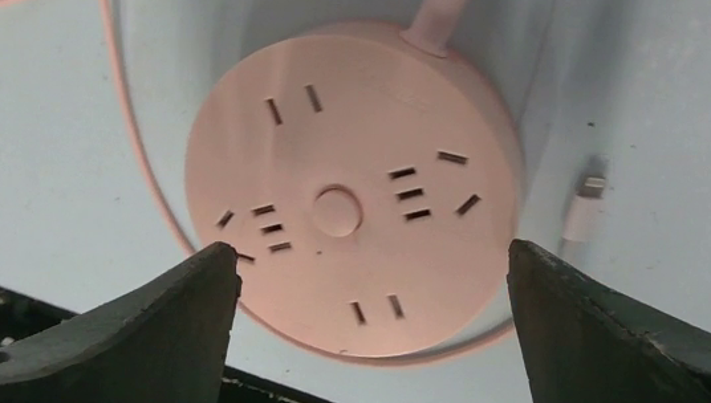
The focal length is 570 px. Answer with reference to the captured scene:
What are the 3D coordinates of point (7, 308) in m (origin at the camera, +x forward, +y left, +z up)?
(0.280, 0.168, -0.051)

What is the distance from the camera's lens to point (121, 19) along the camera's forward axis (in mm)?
196

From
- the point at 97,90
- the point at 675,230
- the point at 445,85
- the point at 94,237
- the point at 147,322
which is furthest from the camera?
the point at 94,237

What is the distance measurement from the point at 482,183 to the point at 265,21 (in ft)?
0.283

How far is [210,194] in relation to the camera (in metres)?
0.176

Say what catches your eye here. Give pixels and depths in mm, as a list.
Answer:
- small white connector [589,198]: 167 mm
- hub [350,194]: 161 mm

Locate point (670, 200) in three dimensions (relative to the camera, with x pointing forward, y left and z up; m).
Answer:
(0.162, -0.092, 0.000)

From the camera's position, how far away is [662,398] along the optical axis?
70 mm

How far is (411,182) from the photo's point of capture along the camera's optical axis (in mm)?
154

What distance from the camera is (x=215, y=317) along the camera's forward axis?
131mm

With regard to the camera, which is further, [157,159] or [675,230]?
[157,159]

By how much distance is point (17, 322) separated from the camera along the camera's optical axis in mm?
281

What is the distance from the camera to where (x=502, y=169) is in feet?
0.476

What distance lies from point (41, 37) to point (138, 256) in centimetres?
9.0

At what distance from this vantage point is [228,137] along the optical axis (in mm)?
166

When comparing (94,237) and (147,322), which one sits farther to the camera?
(94,237)

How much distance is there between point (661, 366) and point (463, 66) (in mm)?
104

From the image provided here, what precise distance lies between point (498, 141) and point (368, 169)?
1.41 inches
